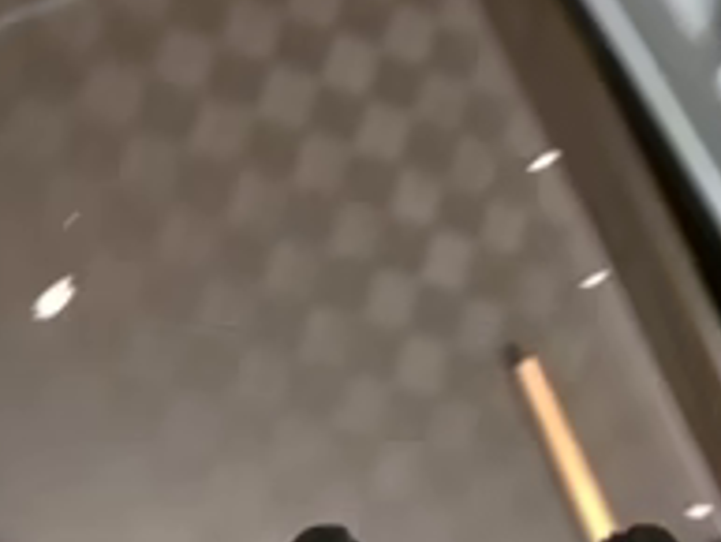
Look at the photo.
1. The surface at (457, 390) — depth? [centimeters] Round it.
about 29 cm
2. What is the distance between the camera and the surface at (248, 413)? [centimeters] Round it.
about 27 cm
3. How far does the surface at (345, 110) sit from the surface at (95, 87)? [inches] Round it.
about 2 in
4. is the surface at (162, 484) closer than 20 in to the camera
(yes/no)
yes
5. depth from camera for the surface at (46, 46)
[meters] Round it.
about 0.26 m
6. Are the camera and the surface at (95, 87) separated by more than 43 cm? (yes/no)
no
